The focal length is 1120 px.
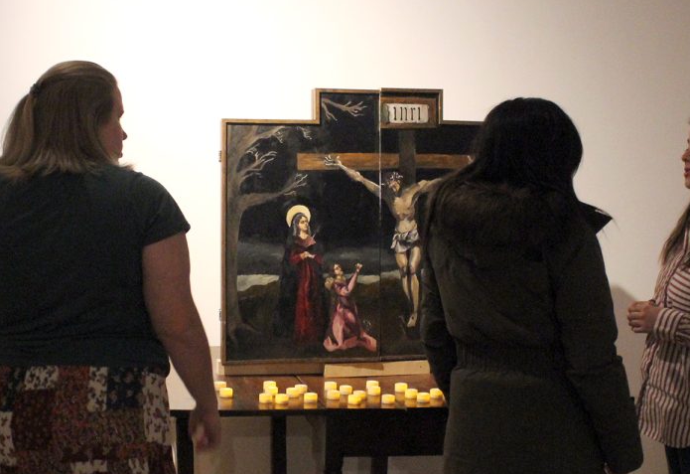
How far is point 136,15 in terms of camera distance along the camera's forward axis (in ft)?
13.9

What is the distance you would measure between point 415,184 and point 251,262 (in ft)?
2.16

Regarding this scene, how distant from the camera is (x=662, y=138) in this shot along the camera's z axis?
469 centimetres

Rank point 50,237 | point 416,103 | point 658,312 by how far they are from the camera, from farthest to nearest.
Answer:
point 416,103 > point 658,312 > point 50,237

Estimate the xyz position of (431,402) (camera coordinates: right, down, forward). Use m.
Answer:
(0.27, 0.52, 3.52)

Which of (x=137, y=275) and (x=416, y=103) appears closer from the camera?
(x=137, y=275)

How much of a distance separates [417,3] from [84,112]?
94.3 inches

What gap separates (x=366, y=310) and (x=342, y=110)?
2.40 feet

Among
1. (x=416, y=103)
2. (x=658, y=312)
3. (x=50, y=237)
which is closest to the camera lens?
(x=50, y=237)

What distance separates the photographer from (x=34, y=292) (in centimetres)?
224

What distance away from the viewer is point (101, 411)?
7.48 ft

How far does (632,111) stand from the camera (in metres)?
4.66

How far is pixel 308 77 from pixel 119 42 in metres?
0.73

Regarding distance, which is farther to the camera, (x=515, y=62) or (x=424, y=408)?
(x=515, y=62)

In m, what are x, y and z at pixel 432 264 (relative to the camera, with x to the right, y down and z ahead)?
(0.19, 0.06, 2.50)

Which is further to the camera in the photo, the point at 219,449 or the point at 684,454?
the point at 219,449

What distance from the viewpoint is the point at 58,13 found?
421 cm

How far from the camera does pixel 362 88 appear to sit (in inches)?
172

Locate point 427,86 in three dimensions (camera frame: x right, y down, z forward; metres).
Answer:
(0.33, -0.60, 4.48)

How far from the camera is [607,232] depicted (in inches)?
184

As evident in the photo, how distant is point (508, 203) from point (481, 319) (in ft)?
0.84

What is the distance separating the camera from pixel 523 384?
2362mm

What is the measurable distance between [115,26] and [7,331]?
7.18 feet
